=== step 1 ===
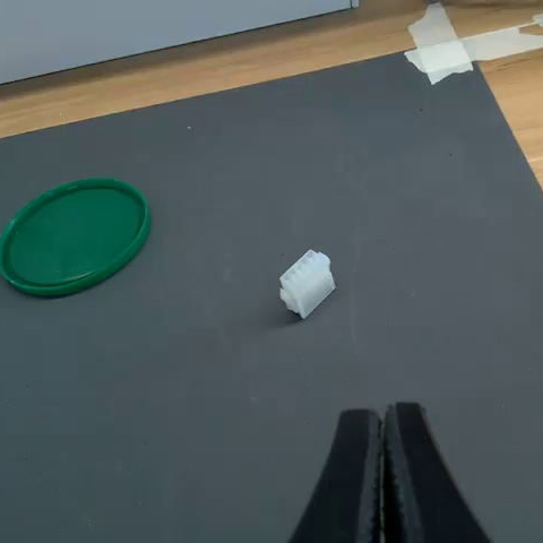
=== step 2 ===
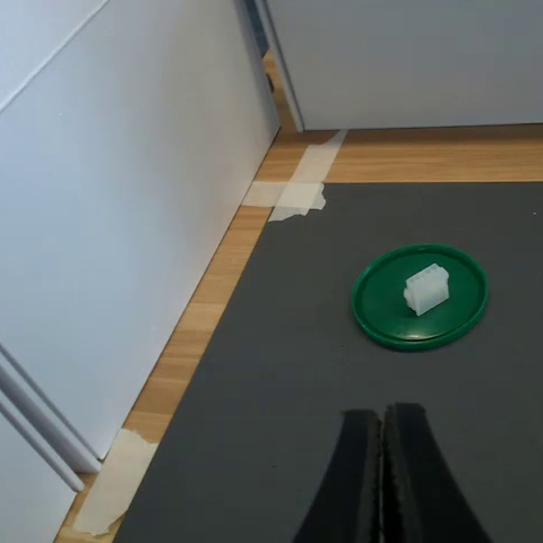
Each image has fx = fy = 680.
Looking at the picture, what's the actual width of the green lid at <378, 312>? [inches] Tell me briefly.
3.4 inches, roughly.
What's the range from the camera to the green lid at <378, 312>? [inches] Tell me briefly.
About 17.2 inches.
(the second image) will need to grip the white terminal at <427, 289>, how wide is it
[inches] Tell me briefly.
roughly 1.2 inches
